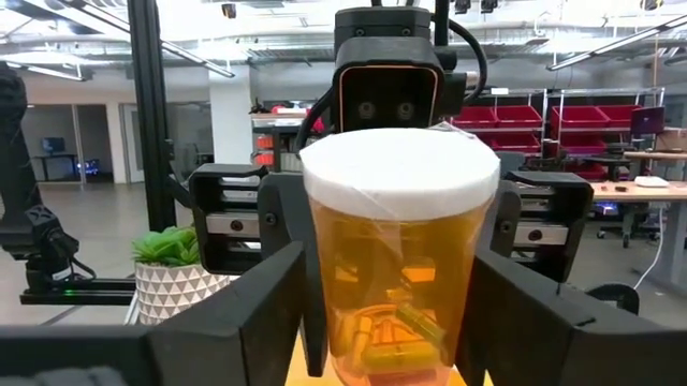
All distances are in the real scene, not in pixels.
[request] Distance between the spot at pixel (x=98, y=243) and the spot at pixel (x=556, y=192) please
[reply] Around 4.10 m
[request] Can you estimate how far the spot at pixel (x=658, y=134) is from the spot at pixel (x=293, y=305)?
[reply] Around 4.64 m
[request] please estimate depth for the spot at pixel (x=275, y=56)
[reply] Around 4.92 m
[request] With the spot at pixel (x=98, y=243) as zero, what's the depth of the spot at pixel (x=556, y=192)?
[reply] Around -3.20 m
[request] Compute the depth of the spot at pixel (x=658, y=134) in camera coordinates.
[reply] Around 3.44 m
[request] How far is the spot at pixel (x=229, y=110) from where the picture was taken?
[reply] Around 4.98 m
